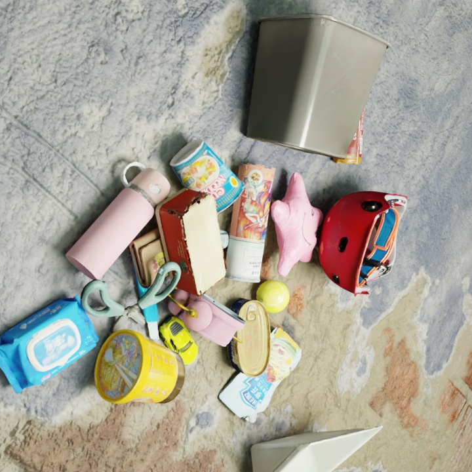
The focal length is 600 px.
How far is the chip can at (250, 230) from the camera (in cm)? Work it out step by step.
Opposite edges: (258, 164), (241, 281)
Physical span across the view: about 22.1 cm
Span in the image = sqrt((258 - 241)^2 + (281 - 164)^2) = 118 px
Depth = focal length * physical span / span in the image = 600 * 22.1 / 118 = 112.4 cm
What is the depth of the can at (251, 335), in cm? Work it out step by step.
Opposite edges: (250, 299), (250, 377)
Physical span across the view: about 14.9 cm
Span in the image = 377 - 299 = 78 px
Depth = focal length * physical span / span in the image = 600 * 14.9 / 78 = 114.6 cm
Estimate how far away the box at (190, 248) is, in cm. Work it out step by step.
Opposite edges: (180, 190), (203, 293)
Physical span across the view: about 17.6 cm
Span in the image = sqrt((203 - 180)^2 + (293 - 190)^2) = 106 px
Depth = focal length * physical span / span in the image = 600 * 17.6 / 106 = 99.6 cm
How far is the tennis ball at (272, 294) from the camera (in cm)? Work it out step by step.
Opposite edges: (255, 296), (290, 296)
Physical span across the view: about 6.8 cm
Span in the image = 290 - 255 = 35 px
Depth = focal length * physical span / span in the image = 600 * 6.8 / 35 = 116.6 cm
